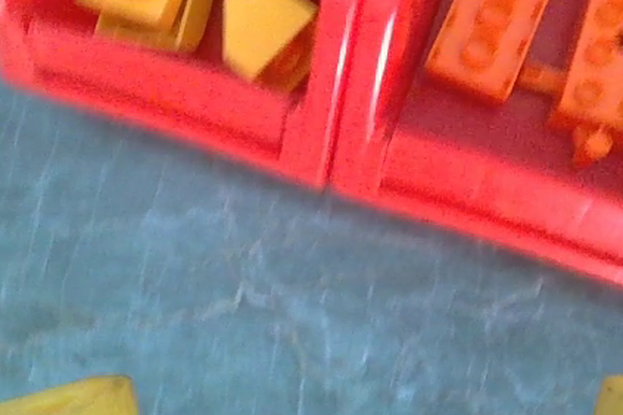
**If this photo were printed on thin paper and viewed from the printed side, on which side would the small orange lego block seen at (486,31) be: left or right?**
right

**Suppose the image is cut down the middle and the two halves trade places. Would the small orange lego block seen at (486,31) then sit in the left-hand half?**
yes

